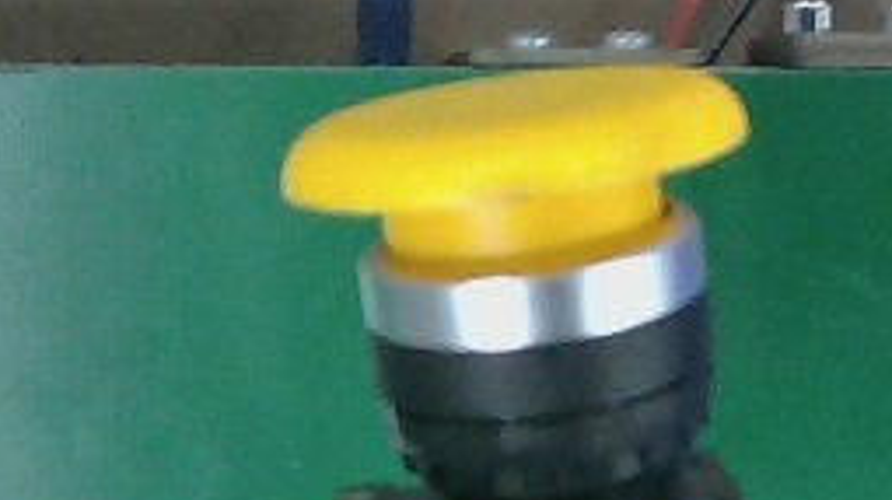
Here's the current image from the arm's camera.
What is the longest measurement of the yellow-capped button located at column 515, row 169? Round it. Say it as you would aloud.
Four centimetres.
